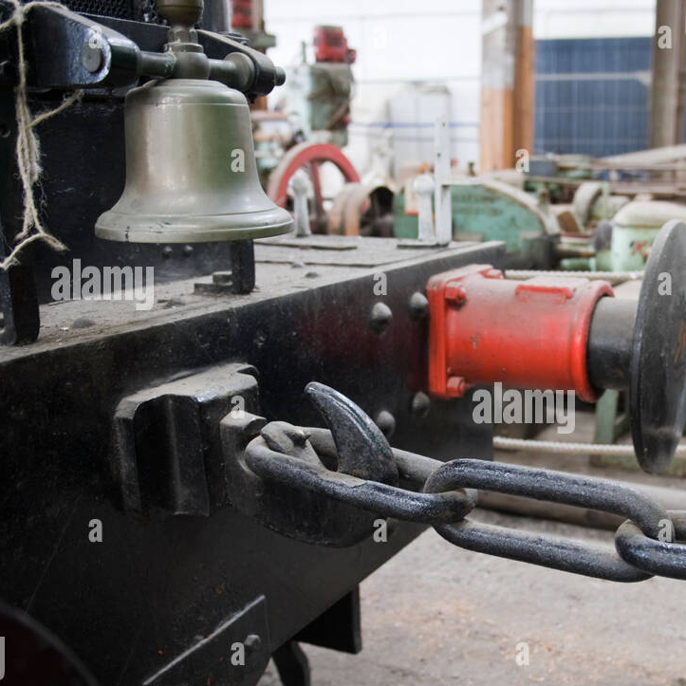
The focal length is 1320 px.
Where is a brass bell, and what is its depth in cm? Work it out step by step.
Position in the image: (190, 168)
Endpoints: (165, 79), (210, 239)
Apparent size = √((210 - 165)² + (239 - 79)²) = 166 px
Actual size ≈ 20.0 cm
Depth = focal length × actual size / apparent size = 1320 × 20.0 / 166 = 159.0 cm
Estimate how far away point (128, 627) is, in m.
1.556
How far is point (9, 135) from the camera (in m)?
1.463
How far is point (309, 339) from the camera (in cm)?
177.0
